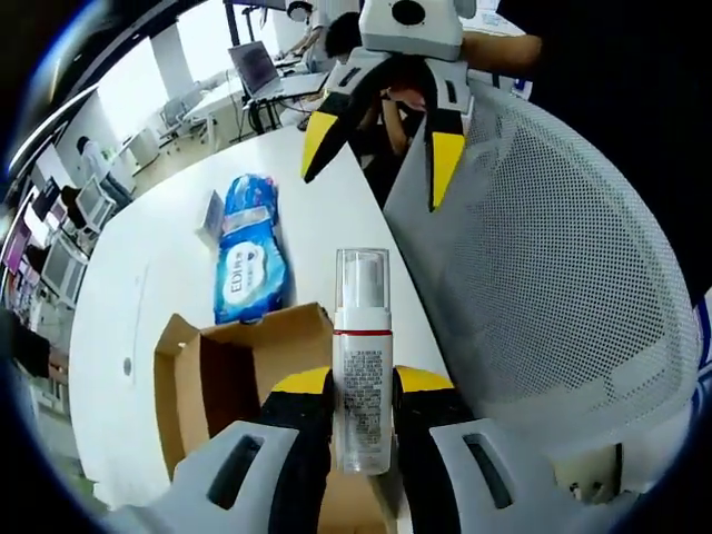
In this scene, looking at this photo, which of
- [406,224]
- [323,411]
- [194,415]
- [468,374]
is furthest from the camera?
[406,224]

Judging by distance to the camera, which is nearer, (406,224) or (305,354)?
(305,354)

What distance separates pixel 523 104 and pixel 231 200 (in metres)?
0.477

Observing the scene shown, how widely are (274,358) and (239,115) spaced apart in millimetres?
2869

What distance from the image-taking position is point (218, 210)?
0.416 meters

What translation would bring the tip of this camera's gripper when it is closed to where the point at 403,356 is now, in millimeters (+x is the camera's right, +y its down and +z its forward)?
(52, 66, 157)

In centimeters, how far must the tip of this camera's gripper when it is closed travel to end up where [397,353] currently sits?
17.8

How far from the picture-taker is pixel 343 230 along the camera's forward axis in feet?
1.298

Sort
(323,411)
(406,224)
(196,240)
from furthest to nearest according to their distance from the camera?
1. (196,240)
2. (406,224)
3. (323,411)

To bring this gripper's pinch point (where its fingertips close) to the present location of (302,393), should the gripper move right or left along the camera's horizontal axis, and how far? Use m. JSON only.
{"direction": "left", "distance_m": 0.022}

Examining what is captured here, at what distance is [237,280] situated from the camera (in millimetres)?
315

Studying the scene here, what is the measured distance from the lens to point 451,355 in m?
0.302

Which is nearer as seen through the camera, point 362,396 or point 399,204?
point 362,396

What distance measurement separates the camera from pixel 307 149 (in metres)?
0.130

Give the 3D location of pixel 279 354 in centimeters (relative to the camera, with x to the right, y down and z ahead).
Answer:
(-11.5, 12.1, 28.8)

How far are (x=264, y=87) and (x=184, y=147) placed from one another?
3.584m

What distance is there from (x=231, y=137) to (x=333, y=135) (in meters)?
3.004

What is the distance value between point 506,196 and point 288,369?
33.4 cm

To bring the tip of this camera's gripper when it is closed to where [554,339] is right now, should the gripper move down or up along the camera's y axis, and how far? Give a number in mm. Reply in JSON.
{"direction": "down", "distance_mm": 19}

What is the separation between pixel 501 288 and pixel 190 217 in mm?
649

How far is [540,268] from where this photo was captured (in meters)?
0.182

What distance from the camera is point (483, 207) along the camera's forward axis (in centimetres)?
23.8

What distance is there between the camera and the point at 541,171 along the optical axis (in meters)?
0.167

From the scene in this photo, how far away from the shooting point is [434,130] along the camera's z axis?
0.116 m

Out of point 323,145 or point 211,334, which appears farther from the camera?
point 211,334

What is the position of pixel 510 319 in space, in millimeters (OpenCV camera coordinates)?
(157, 59, 214)

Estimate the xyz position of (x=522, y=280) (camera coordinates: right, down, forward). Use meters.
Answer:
(0.161, 0.016, 0.201)
